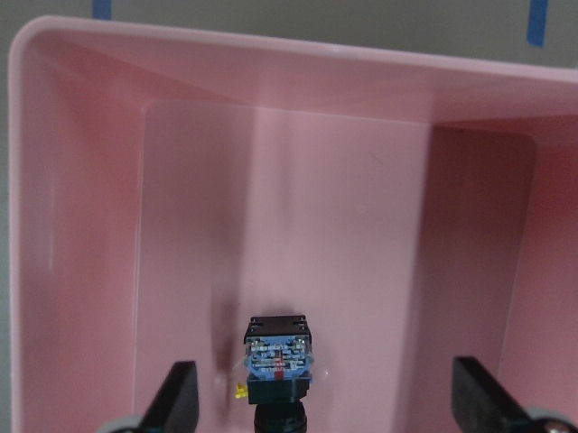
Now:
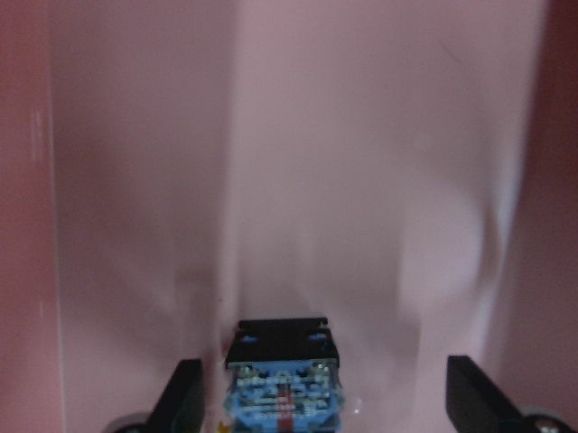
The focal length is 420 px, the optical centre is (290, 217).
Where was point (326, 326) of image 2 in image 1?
[304, 320]
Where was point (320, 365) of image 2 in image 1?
[299, 339]
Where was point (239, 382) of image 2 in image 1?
[252, 348]
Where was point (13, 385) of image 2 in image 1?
[117, 353]
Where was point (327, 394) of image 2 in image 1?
[303, 357]
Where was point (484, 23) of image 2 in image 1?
[393, 144]
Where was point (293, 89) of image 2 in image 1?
[285, 180]
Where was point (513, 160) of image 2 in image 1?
[414, 220]
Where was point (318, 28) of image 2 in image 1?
[299, 146]
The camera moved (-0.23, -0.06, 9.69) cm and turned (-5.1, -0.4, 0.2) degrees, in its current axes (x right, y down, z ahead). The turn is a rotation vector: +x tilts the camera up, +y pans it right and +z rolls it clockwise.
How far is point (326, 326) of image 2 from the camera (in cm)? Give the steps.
In image 1: (304, 320)
Lens distortion: small
Without the rotation = (304, 320) rotated by (5.1, 0.4, -0.2) degrees = (307, 281)
Shift in y = 281 - 326 = -45 px
Pixels from centre = 281 - 217 = 64 px
Depth = (focal length · move down - pixels from centre · move ahead) / shift = (420 · (-0.06) - 64 · 9.69) / (-45) = (-25.2 - 620.16) / (-45) = -645.36 / (-45) = 14.3 cm
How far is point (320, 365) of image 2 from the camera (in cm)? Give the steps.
In image 1: (299, 339)
Lens distortion: small
Without the rotation = (299, 339) rotated by (5.1, 0.4, -0.2) degrees = (302, 299)
Shift in y = 299 - 365 = -66 px
Pixels from centre = 299 - 217 = 82 px
Depth = (focal length · move down - pixels from centre · move ahead) / shift = (420 · (-0.06) - 82 · 9.69) / (-66) = (-25.2 - 794.58) / (-66) = -819.78 / (-66) = 12.4 cm
